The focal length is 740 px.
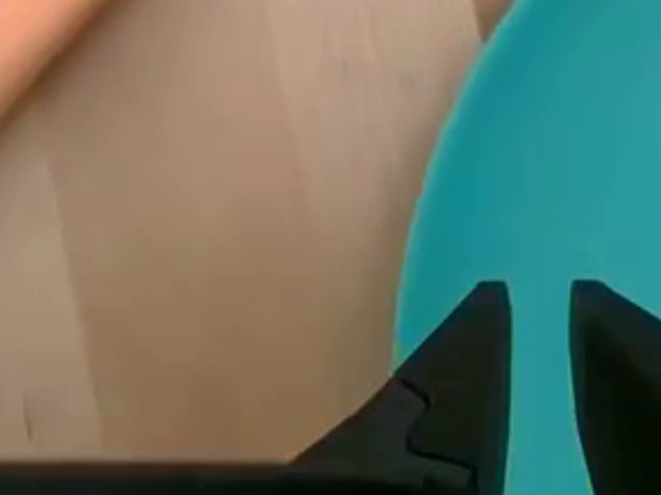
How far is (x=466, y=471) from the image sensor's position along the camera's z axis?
63 millimetres

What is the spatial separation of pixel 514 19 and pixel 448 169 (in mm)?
35

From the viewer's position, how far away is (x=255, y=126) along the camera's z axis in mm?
157

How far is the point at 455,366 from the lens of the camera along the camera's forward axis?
0.081m

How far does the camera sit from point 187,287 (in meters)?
0.154

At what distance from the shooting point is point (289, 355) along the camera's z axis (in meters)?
0.156

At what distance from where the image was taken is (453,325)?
93 mm

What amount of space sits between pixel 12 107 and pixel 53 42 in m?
0.016

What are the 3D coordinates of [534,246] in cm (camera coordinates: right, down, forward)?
(4.5, 0.0, 15.9)

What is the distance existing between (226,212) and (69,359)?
4.0cm

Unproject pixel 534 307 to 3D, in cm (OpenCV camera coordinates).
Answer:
(4.5, 1.3, 15.8)

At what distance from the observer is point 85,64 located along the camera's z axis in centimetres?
15.4

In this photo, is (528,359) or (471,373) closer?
(471,373)

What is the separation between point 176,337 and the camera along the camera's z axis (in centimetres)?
15.4

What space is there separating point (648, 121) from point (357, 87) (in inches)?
2.69

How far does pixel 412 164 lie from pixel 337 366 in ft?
0.150

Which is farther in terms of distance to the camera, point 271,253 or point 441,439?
point 271,253

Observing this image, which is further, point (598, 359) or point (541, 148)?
point (541, 148)

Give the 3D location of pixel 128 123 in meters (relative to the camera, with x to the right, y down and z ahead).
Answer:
(-0.039, -0.025, 0.154)

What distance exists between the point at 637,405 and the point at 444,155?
0.089 meters

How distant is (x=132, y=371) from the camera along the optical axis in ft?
0.500
